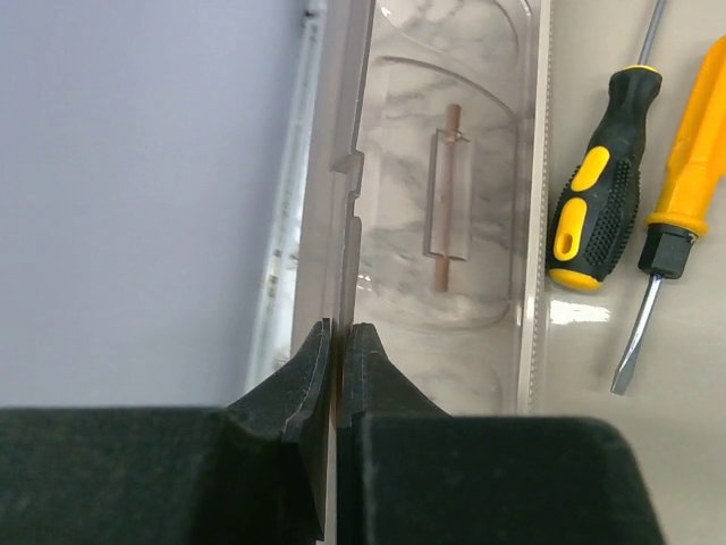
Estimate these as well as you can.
1. Please report the distance between the lens and point (x=488, y=144). (Unit: cm) A rough figure will do.
42
2. Please report the distance between the lens and point (x=292, y=51). (Unit: cm) A rough figure will do.
55
3. Please report the distance between the lens and point (x=572, y=462). (Unit: cm) A rough figure will do.
3
4. Please report the distance between the lens and point (x=286, y=25). (Unit: cm) A rough figure will do.
55
5. Please report the distance between the lens and point (x=415, y=223). (Unit: cm) A rough figure will do.
44
6. Please report the distance between the lens and point (x=142, y=281). (Unit: cm) A rough figure will do.
40
